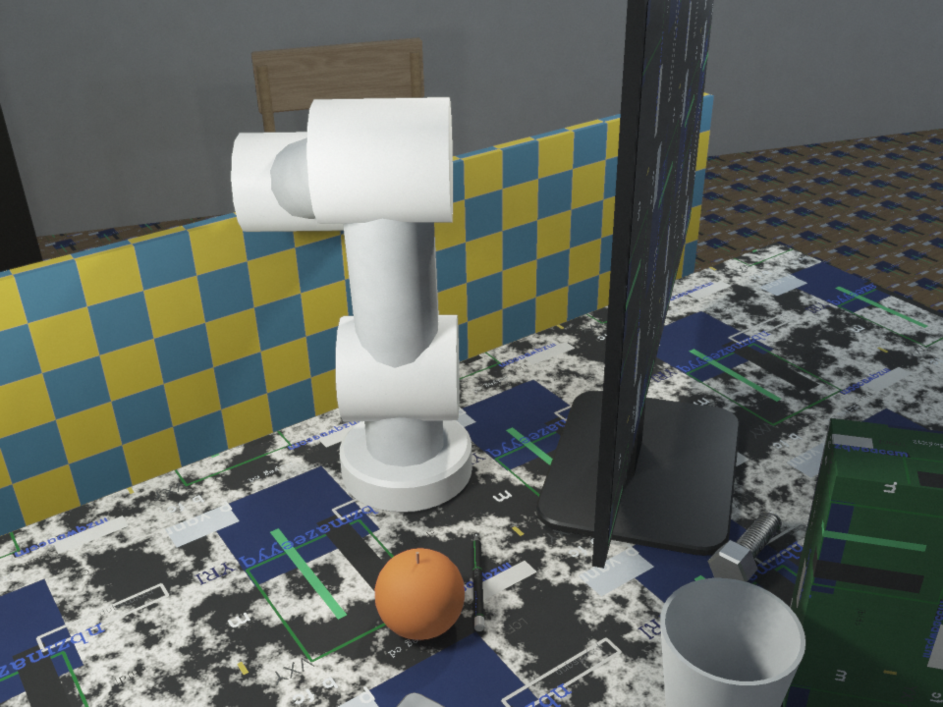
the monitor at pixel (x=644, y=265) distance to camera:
62 cm
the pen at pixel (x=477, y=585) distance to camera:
80 cm
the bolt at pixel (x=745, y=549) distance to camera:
79 cm
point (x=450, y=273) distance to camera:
125 cm
